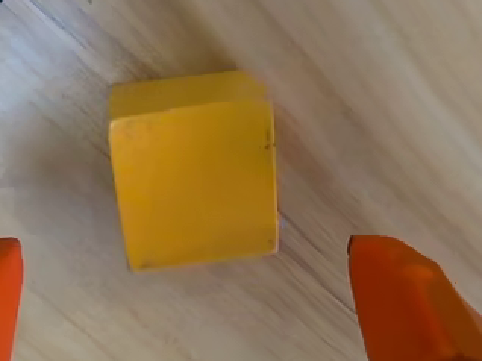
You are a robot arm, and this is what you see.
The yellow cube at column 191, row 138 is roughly thirty-seven millimetres across.
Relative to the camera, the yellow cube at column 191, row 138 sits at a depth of one hundred thirty-six millimetres.
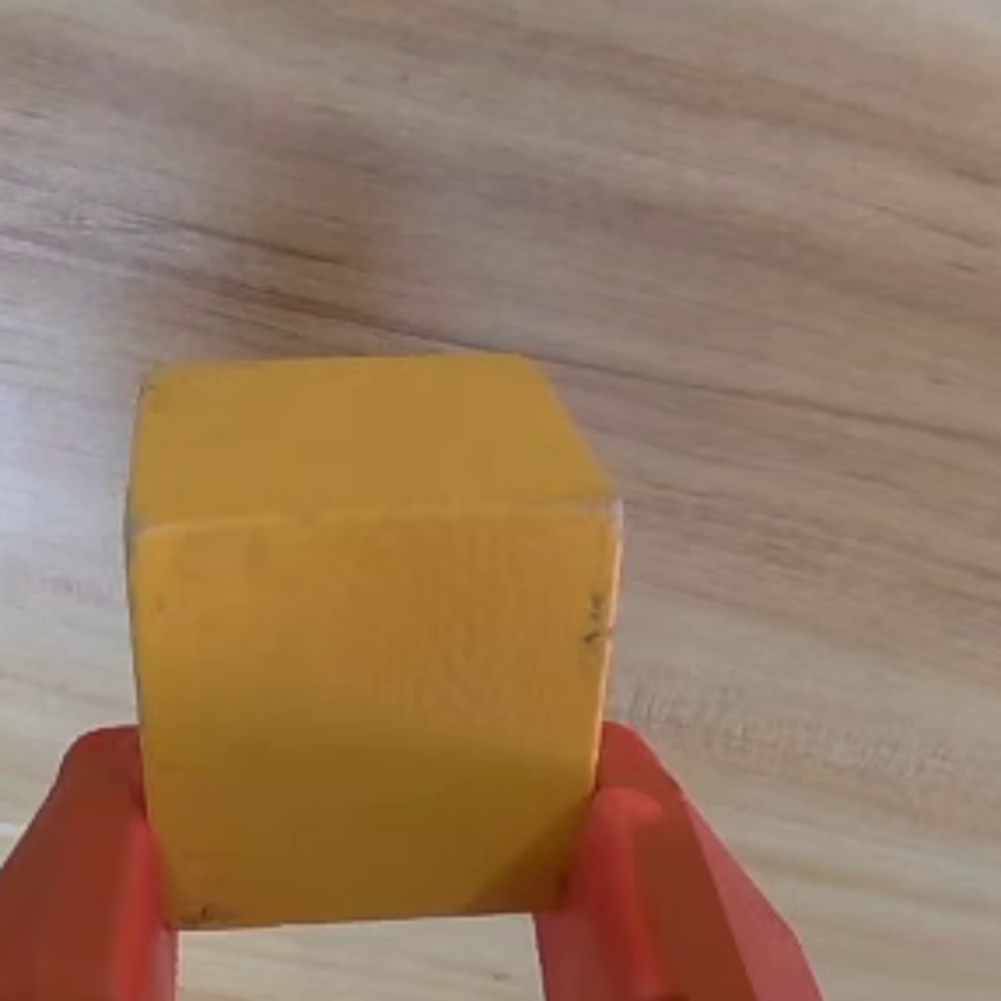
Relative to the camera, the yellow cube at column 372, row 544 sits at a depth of one hundred eleven millimetres.
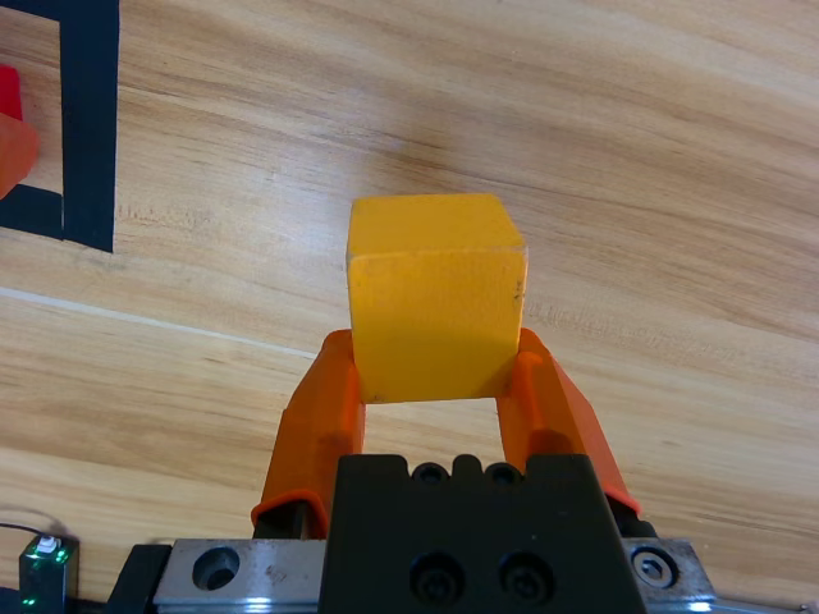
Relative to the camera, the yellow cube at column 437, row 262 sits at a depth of one hundred ten millimetres.
